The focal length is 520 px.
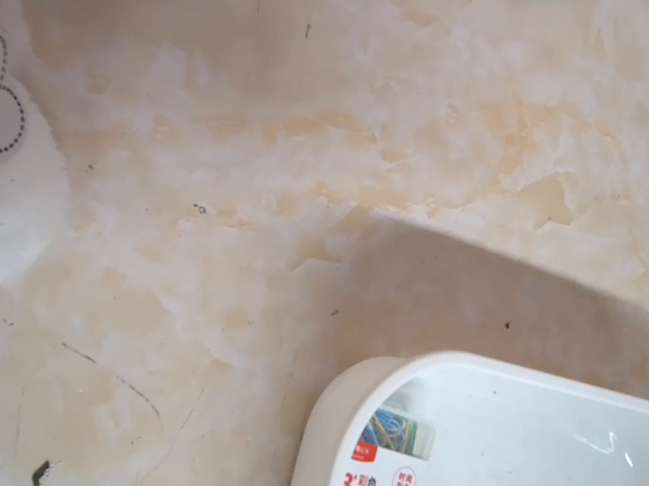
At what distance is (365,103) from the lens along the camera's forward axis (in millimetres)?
259

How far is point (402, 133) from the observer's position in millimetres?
267

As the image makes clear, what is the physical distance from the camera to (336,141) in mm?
252

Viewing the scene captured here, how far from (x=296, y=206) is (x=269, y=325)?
53 millimetres

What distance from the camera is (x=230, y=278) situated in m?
0.230

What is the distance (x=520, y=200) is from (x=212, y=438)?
202mm

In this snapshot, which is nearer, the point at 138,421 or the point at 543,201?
the point at 138,421

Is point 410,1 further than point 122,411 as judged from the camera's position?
Yes

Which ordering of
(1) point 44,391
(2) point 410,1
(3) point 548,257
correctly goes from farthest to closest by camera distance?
(3) point 548,257 > (2) point 410,1 > (1) point 44,391

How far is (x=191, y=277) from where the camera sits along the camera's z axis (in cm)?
22.4

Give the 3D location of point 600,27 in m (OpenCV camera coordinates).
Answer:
(0.168, -0.123, 0.323)

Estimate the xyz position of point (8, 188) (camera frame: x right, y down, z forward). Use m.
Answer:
(-0.096, -0.015, 0.159)

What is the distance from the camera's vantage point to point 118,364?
21.1 cm

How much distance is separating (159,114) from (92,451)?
13.2cm

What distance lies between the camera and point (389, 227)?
0.261 metres

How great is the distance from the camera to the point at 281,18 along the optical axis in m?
0.245

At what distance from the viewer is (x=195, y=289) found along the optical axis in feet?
0.735

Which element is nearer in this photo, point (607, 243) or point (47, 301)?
point (47, 301)

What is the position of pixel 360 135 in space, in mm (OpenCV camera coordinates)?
(18, -49, 258)

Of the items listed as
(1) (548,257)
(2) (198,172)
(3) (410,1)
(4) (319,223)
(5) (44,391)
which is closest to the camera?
(5) (44,391)

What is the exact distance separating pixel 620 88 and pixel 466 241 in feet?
0.489

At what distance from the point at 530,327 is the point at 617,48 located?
0.175 metres

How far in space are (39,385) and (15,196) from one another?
7.7 centimetres
